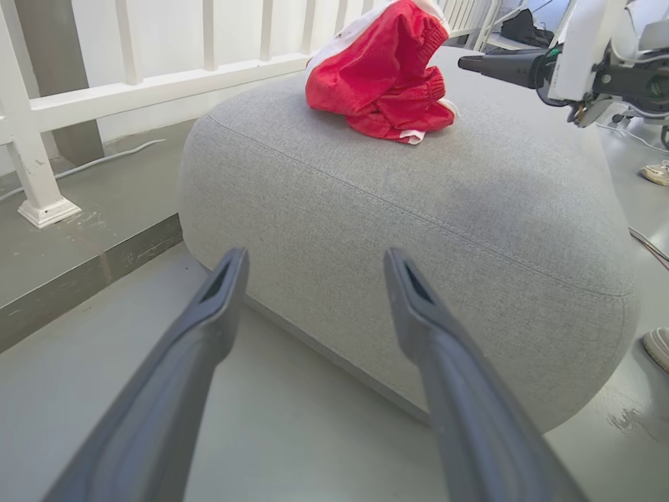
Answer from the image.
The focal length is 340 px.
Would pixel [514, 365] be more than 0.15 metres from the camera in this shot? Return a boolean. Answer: True
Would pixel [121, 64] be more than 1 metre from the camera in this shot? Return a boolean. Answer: False
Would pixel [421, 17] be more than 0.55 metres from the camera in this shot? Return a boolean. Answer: False
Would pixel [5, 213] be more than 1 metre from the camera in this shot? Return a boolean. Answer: False
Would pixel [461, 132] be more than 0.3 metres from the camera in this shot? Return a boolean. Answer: True
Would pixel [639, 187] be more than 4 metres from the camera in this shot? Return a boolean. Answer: False
